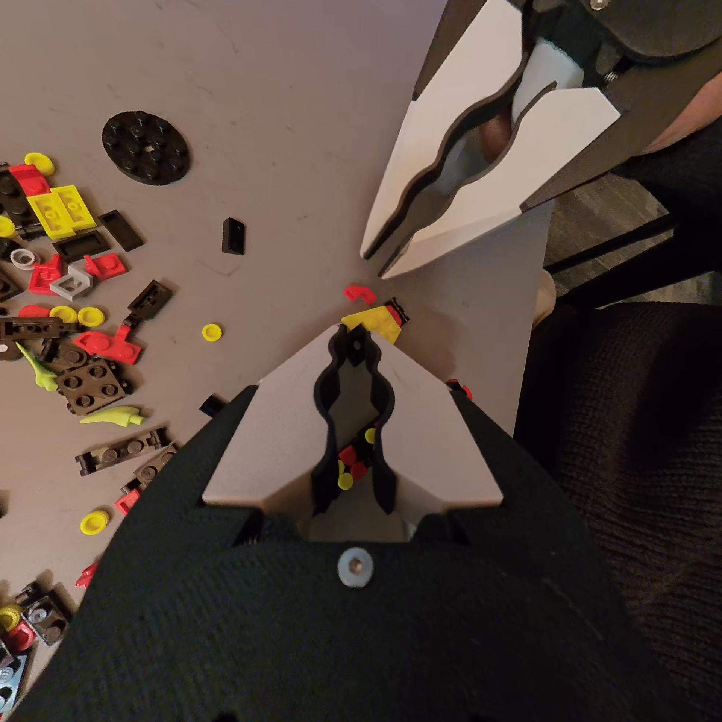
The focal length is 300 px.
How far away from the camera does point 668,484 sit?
0.157 m

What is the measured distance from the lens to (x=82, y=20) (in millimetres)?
132

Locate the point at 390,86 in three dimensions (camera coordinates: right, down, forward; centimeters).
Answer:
(2.0, -17.9, 19.8)

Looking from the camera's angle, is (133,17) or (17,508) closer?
(17,508)

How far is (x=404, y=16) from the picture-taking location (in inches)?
8.21

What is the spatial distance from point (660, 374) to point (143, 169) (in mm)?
311

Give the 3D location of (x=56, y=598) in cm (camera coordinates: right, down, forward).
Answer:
(-10.9, 8.5, 10.8)

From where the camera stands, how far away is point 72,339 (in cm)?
11.8

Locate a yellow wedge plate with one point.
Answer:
(376, 322)

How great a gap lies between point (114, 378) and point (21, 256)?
5.6 centimetres

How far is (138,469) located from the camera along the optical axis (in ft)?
0.392

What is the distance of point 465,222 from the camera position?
0.421 ft

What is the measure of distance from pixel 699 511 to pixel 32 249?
316 mm

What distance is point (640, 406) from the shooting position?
0.187 metres

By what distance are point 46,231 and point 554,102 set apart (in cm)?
19.6

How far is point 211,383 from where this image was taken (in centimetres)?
13.7

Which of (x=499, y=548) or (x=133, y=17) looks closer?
(x=499, y=548)

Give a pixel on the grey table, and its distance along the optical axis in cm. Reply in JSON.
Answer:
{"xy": [296, 117], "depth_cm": 16.9}

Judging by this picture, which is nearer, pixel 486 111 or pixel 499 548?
pixel 499 548
